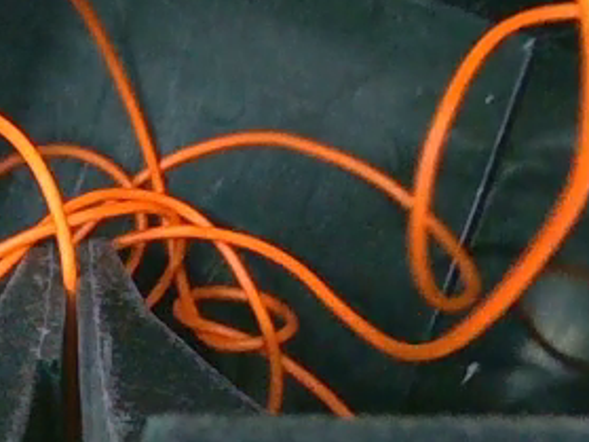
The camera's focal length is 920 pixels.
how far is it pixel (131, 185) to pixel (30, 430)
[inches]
3.6 in
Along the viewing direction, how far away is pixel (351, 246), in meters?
0.172 m
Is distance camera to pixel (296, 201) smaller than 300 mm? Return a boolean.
true
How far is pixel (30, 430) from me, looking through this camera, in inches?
2.9 in
